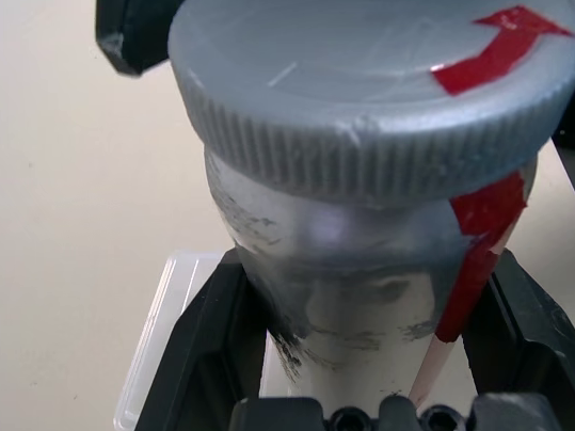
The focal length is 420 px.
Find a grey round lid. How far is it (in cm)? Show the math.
Location: (345, 85)
Edge pixels: (179, 86), (574, 86)
Size in pixels = 574 - 179 = 395 px
Physical size ~ 5.2 cm
Depth = focal length * physical size / size in pixels = 420 * 5.2 / 395 = 5.5 cm
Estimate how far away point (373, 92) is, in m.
0.052
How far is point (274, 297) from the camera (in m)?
0.084
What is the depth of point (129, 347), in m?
0.231
